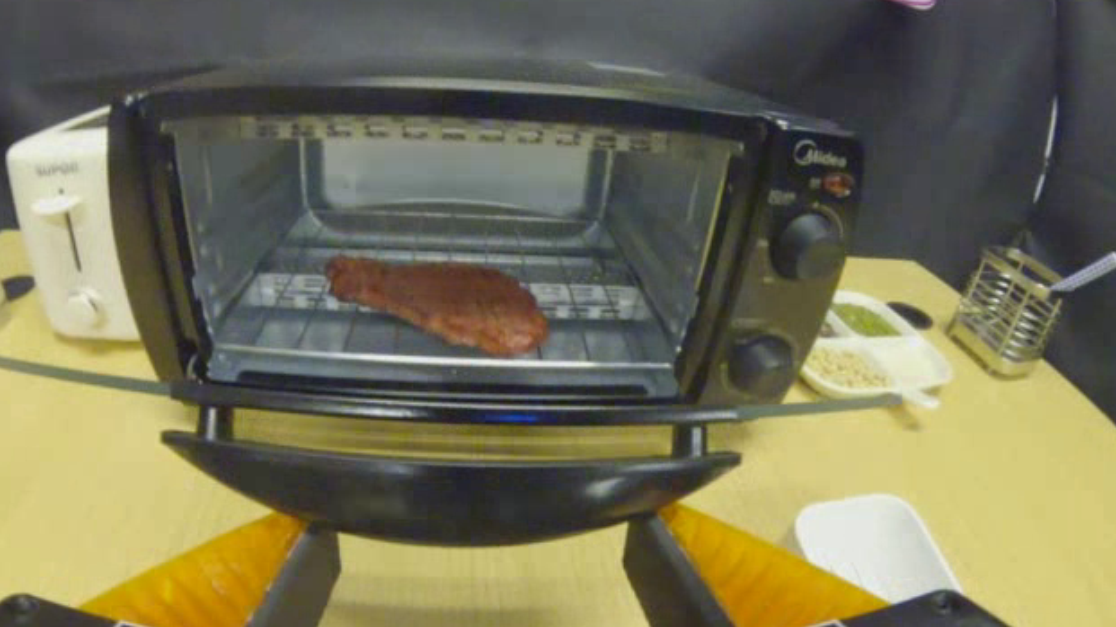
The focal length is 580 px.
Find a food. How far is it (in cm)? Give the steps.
Pixel: (439, 300)
Edge pixels: (328, 270), (549, 326)
Span in pixels = √((549 - 328)² + (326 - 270)²) = 228 px
Physical span ≈ 12.7 cm
Depth = focal length × physical span / span in pixels = 580 × 12.7 / 228 = 32.3 cm
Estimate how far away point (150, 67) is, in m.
0.496
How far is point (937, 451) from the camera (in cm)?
27.6
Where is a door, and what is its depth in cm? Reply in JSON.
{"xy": [450, 487], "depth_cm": 10.7}
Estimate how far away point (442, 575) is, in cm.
21.3
